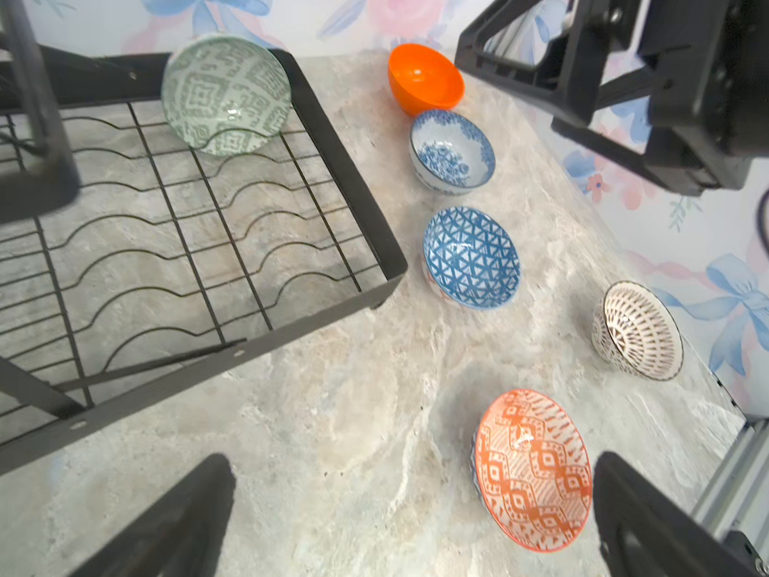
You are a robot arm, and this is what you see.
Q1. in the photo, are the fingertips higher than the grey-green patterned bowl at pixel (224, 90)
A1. No.

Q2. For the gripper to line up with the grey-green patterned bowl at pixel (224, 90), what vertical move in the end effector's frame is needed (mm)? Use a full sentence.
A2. Relative to where the jaws point in the wrist view, the grey-green patterned bowl at pixel (224, 90) is 62 mm up.

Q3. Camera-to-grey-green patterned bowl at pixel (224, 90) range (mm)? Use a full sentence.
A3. The depth at the grey-green patterned bowl at pixel (224, 90) is 398 mm.

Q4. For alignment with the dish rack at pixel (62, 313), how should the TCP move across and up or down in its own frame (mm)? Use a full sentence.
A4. Aligning the claw with the dish rack at pixel (62, 313) in the gripper frame takes 259 mm left and 70 mm down.

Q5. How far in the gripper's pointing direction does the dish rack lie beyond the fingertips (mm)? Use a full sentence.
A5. The forward distance from the fingertips along the gripper's axis to the dish rack is 173 mm.

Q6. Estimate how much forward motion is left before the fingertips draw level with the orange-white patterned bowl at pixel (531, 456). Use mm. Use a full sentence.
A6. The forward offset of the orange-white patterned bowl at pixel (531, 456) from the gripper's fingertips along the tool axis is 185 mm.

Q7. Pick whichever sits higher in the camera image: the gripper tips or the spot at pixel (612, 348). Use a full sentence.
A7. The spot at pixel (612, 348) is higher in the camera image.

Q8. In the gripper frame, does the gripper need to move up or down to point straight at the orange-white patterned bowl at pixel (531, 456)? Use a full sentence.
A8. In the end effector's frame, pointing straight at the orange-white patterned bowl at pixel (531, 456) requires the gripper to move down.

